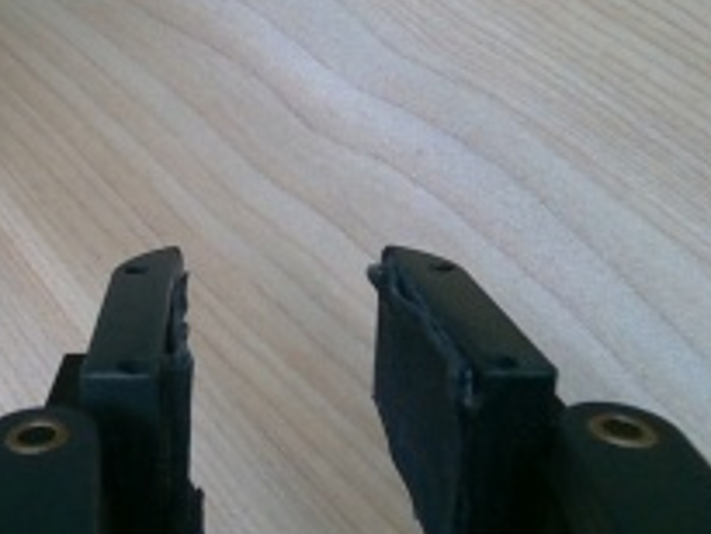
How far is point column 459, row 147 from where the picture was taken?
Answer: Approximately 172 mm
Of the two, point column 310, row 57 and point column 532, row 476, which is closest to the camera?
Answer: Point column 532, row 476
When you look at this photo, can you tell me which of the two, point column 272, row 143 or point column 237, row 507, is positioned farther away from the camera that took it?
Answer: Point column 272, row 143
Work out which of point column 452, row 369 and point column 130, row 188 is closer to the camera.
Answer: Point column 452, row 369
